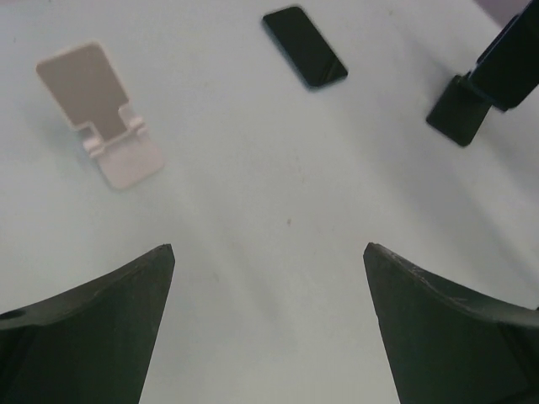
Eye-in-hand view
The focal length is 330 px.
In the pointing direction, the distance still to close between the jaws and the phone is 37.9 centimetres.
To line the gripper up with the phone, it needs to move 6.5 centimetres to the right.
